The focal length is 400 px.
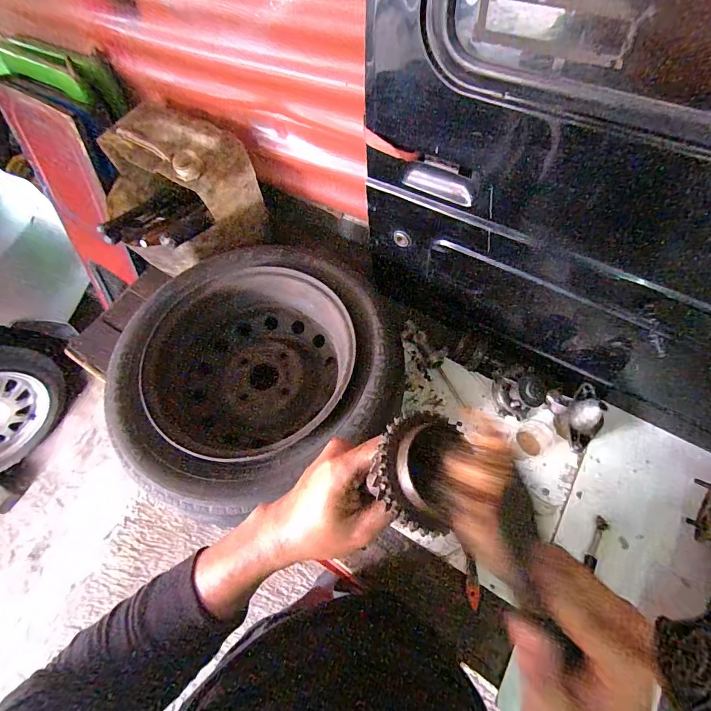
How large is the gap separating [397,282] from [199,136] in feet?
1.678

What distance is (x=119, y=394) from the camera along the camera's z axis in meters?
0.665

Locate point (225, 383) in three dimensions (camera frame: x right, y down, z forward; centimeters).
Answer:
(-25.0, 5.3, 76.4)

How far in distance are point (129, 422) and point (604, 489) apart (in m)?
0.833

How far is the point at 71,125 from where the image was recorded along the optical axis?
0.847 m

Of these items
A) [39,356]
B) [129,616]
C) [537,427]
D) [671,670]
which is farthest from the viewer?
[39,356]

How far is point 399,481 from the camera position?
21.8 centimetres

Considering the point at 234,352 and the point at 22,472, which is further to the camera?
the point at 22,472

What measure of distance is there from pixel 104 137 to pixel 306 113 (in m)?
0.428

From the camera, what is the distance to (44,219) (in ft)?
4.566

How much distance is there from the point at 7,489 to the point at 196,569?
177.0cm

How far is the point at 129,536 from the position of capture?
1.328 metres

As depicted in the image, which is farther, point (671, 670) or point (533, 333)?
point (533, 333)

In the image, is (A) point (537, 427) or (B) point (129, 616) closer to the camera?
(B) point (129, 616)

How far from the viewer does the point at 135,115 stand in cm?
83.4

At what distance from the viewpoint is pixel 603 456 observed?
2.438ft

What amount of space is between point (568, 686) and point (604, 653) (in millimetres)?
26

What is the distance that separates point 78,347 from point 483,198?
0.923 metres

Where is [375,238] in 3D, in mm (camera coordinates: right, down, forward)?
(38, -226, 766)

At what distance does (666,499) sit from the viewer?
0.687m

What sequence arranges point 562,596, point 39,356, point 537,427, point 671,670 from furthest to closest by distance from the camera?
1. point 39,356
2. point 537,427
3. point 671,670
4. point 562,596

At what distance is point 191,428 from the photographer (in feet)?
2.271

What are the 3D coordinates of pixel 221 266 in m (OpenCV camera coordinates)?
(-0.266, -0.177, 0.790)
